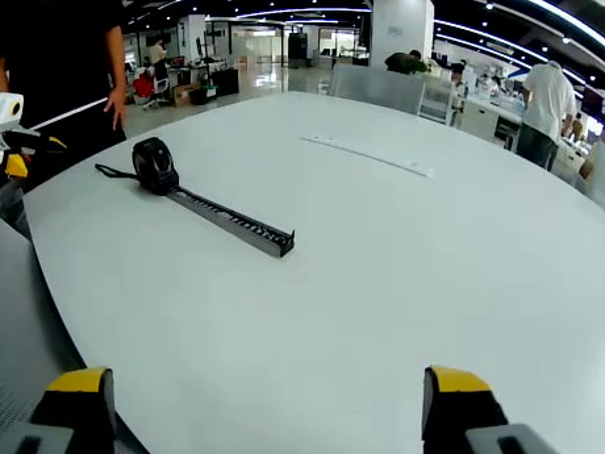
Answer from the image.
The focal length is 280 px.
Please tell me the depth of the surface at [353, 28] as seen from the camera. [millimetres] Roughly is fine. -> approximately 4949 mm
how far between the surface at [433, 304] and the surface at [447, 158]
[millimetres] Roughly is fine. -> approximately 510 mm
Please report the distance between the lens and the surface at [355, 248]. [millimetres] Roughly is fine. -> approximately 332 mm
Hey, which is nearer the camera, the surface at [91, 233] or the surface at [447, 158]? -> the surface at [91, 233]
